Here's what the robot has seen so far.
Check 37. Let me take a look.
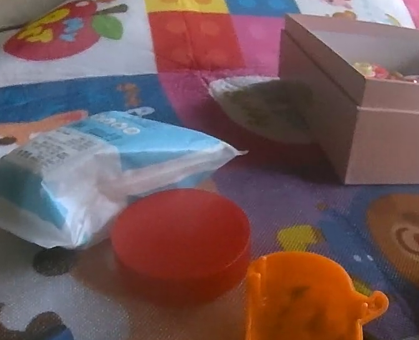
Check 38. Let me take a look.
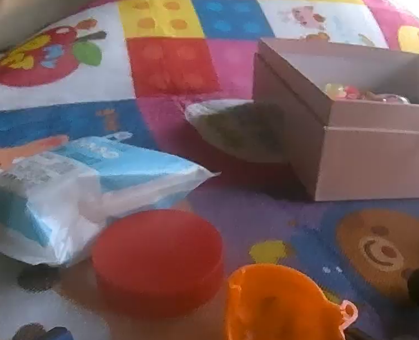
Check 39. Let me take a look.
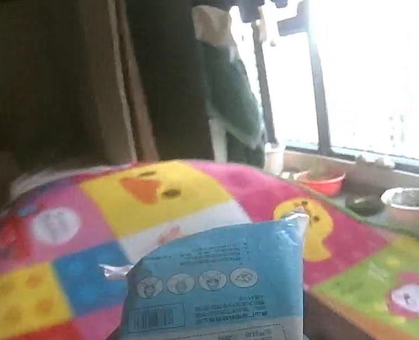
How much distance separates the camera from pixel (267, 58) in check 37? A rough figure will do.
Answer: Roughly 45 centimeters
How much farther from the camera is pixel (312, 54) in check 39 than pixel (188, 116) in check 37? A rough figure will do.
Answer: 238 centimeters
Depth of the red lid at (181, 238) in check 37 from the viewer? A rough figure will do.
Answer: Roughly 18 centimeters
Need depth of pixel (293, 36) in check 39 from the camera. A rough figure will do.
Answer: Roughly 283 centimeters
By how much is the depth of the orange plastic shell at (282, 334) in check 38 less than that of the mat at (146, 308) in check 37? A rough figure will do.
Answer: 3 centimeters
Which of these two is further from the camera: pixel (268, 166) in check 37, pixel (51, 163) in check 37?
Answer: Pixel (268, 166) in check 37
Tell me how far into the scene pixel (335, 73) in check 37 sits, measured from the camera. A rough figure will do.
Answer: Roughly 25 centimeters
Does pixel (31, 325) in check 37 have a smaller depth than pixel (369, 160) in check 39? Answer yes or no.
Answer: Yes
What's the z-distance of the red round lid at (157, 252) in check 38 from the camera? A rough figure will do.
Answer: Roughly 19 centimeters
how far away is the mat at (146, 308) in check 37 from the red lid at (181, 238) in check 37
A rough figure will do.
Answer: Roughly 3 centimeters
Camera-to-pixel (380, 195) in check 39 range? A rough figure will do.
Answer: Roughly 231 centimeters
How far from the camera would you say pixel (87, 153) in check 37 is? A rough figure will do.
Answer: Roughly 18 centimeters
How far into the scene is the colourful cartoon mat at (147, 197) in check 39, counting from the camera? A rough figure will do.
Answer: Roughly 63 centimeters
